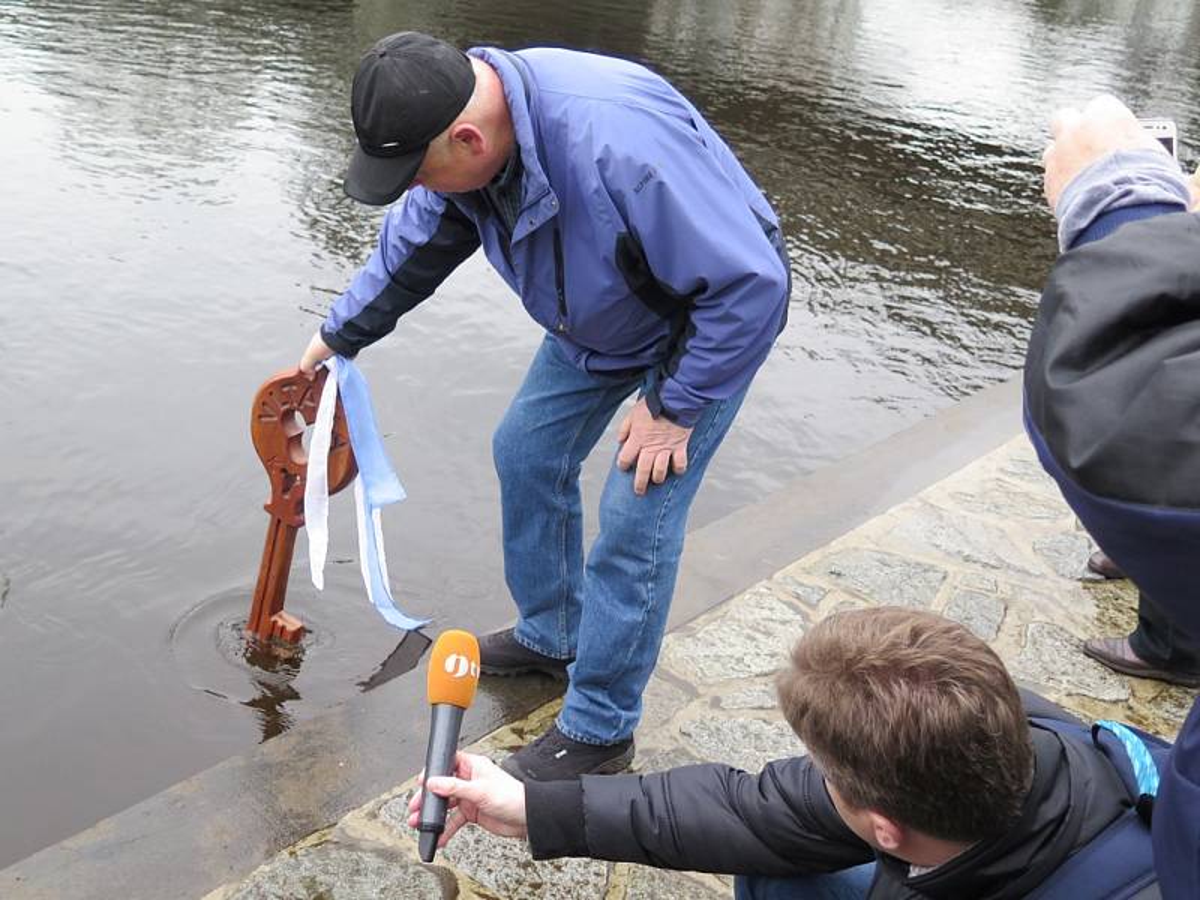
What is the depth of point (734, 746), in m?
3.625
